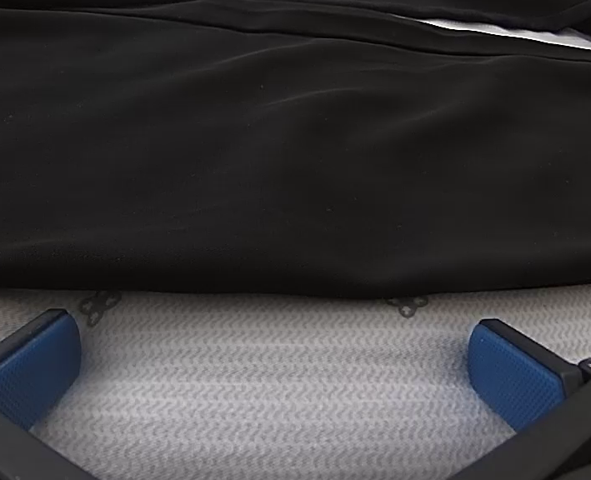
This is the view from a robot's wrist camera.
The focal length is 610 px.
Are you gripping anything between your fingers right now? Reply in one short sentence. No, my fingers are apart with nothing held between them.
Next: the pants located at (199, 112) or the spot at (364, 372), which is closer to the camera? the spot at (364, 372)
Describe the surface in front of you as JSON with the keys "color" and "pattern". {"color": "light grey", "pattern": "small repeating zigzag texture with a few dark looped motifs"}
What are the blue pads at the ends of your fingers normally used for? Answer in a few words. Gripping objects
